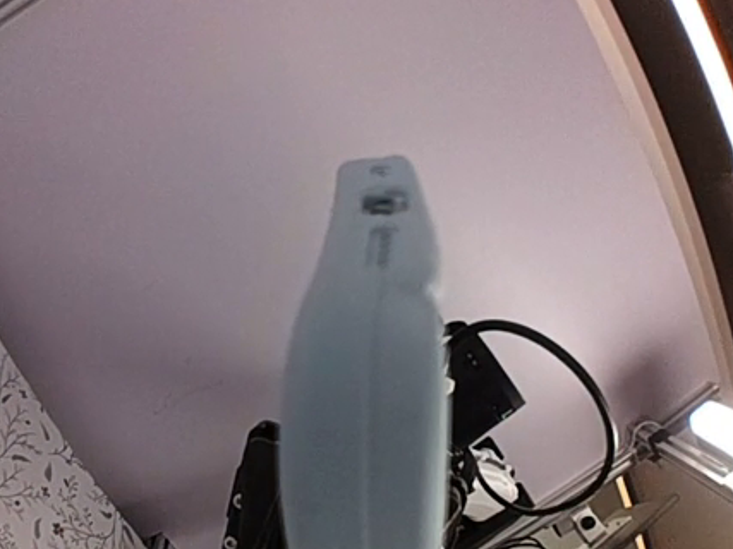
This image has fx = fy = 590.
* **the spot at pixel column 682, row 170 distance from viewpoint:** 2.614 metres
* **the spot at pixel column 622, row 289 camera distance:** 0.849 metres
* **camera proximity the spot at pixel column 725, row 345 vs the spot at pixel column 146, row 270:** The spot at pixel column 146, row 270
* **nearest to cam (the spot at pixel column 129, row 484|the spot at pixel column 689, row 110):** The spot at pixel column 129, row 484
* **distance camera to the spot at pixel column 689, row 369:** 0.899 metres
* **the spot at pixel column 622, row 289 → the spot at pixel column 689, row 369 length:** 0.220 metres
